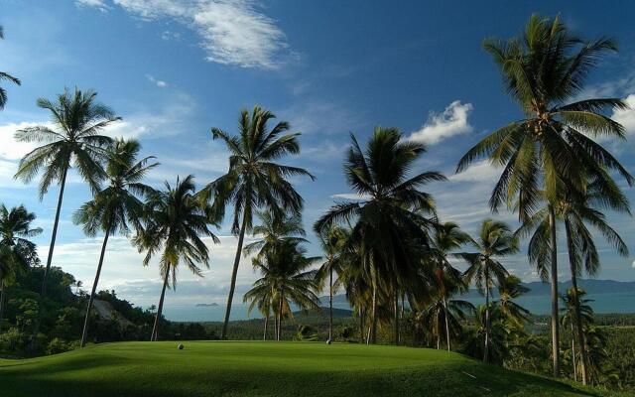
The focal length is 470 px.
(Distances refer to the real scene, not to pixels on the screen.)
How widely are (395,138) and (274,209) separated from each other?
8179mm

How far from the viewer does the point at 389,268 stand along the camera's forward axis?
2605 cm

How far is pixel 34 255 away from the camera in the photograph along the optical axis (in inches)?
1702

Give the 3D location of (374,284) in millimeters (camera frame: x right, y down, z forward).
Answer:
(3020, 4544, 25141)

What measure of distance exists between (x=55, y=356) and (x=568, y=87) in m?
20.6

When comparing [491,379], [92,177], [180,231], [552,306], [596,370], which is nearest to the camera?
[491,379]

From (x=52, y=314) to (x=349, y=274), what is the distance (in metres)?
33.0

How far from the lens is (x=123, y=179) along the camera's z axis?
3334 centimetres

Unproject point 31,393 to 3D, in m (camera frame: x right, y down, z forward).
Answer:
(-5.82, 3.96, 9.65)

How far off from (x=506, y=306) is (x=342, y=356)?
35224 mm

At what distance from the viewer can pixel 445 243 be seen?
38625mm

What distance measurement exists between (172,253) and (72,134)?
34.9 ft

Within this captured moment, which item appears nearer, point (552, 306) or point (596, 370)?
point (552, 306)

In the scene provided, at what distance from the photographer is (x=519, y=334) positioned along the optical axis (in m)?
52.5

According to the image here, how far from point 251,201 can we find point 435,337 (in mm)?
28322

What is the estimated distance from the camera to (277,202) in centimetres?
2834

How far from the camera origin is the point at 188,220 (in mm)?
35375

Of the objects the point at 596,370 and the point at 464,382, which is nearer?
the point at 464,382

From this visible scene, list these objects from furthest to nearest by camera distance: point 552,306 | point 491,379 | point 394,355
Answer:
point 552,306 → point 394,355 → point 491,379

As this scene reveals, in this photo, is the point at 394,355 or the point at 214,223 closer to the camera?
the point at 394,355

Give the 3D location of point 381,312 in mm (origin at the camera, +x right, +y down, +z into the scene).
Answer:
(5294, 9398, 39281)

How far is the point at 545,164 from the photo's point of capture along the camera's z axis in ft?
59.6

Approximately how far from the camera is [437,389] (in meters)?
10.1
